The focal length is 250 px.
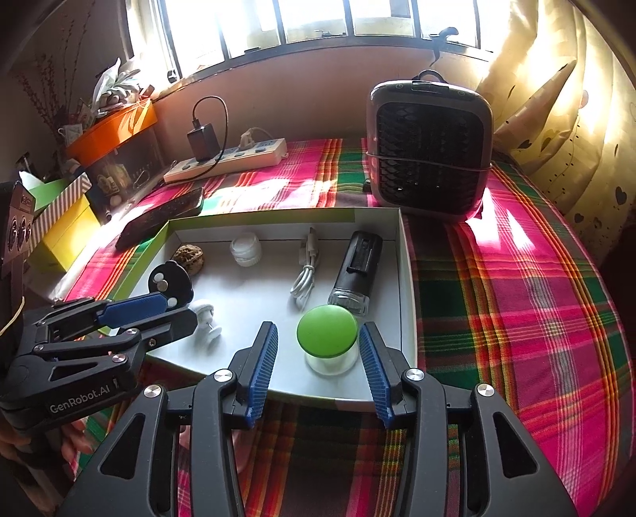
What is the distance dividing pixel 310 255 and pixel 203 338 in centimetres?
10.7

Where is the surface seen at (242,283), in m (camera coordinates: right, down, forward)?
(-0.062, 0.014, 0.200)

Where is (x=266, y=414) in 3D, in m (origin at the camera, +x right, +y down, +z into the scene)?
(-0.030, 0.089, 0.126)

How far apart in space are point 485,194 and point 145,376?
413mm

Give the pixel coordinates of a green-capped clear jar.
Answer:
(326, 341)

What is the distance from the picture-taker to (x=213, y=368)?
14.9cm

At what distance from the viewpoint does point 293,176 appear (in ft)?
1.089

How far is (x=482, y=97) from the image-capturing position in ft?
0.426

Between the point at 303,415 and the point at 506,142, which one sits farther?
the point at 506,142

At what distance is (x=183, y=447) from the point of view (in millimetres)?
110

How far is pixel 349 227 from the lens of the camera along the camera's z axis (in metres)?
0.205

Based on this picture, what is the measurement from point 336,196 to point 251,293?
0.496 ft

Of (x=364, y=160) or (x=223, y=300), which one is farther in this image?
(x=364, y=160)

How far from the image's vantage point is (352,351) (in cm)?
14.3

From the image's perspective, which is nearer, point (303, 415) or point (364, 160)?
point (303, 415)

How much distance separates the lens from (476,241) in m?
0.195

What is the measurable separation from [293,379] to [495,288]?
0.552ft

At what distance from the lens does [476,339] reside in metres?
0.135
